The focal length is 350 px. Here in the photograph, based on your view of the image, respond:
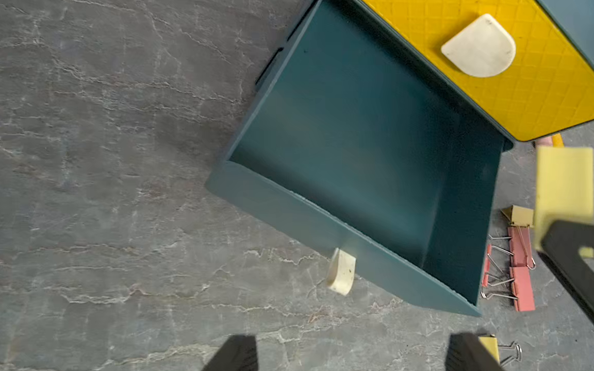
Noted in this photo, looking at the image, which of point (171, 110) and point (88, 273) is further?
point (171, 110)

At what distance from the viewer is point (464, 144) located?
293 millimetres

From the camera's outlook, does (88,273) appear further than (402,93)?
No

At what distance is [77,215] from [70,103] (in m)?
0.076

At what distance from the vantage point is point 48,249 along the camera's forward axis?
251 millimetres

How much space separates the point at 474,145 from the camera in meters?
0.282

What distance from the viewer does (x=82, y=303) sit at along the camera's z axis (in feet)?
0.829

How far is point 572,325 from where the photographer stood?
47.2 cm

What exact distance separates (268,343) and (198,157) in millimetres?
152

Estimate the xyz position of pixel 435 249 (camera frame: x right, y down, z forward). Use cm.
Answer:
(11.3, 4.7, 27.1)

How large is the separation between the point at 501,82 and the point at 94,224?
11.34 inches

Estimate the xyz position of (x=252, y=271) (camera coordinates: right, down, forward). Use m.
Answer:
(-0.034, 0.064, 0.300)

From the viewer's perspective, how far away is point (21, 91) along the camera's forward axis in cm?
25.9

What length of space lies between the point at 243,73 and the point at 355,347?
258mm

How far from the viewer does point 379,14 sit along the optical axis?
0.201 meters

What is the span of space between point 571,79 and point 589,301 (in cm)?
12.8

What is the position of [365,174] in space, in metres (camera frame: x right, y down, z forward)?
(0.055, -0.009, 0.267)

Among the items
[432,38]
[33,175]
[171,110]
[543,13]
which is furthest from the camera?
[171,110]

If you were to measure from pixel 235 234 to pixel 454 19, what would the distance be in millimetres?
221

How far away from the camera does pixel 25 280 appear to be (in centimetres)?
24.3

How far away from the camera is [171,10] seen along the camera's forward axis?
313 mm

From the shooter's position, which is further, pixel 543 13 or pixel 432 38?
pixel 432 38

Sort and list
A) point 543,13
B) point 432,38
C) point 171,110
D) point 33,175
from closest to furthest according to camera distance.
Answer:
1. point 543,13
2. point 432,38
3. point 33,175
4. point 171,110
